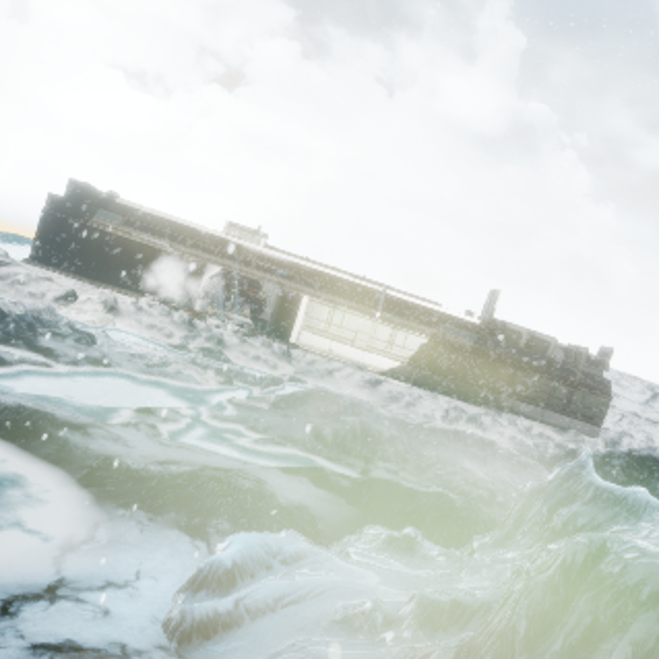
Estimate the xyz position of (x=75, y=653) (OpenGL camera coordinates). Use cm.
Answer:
(-256, -335, -692)

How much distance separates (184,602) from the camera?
28.5 feet

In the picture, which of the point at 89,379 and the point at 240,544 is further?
the point at 89,379

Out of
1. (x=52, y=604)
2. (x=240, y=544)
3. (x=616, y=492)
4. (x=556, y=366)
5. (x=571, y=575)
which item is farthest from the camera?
(x=556, y=366)

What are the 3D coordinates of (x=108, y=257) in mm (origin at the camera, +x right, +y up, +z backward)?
(-11289, 3546, -37226)

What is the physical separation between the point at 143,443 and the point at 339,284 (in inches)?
997

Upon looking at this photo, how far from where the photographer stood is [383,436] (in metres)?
19.9

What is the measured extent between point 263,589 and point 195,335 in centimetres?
2450

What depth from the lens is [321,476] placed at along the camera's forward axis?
49.0 feet

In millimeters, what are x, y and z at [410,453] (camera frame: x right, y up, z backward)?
(2548, -3891, -19990)

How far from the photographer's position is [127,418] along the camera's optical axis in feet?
56.7

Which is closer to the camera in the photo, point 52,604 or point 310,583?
point 52,604

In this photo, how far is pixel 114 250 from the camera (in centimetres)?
3718

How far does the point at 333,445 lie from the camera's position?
1932 centimetres

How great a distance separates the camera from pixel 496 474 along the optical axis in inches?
809

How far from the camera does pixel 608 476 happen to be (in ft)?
77.1

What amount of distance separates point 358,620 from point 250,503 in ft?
14.8

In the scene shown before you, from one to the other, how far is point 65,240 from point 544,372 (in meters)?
26.8

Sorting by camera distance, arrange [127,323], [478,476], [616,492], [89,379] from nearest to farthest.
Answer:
[616,492] < [478,476] < [89,379] < [127,323]

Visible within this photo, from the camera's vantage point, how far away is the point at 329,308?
120 ft

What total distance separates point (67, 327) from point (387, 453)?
1253cm

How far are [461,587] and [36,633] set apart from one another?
4936 millimetres
